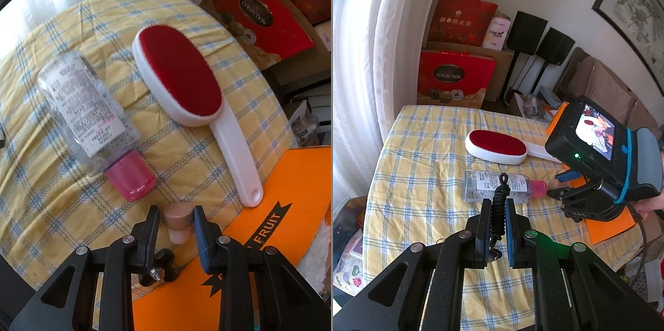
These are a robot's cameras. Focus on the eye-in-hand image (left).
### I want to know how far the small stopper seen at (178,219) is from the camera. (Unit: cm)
Around 10.4cm

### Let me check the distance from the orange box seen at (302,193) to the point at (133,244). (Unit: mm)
Around 137mm

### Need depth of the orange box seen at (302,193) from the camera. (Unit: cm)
Around 9.5cm

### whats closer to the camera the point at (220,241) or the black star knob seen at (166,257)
The point at (220,241)

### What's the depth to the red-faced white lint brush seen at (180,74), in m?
Around 0.102m

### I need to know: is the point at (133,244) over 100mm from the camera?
No

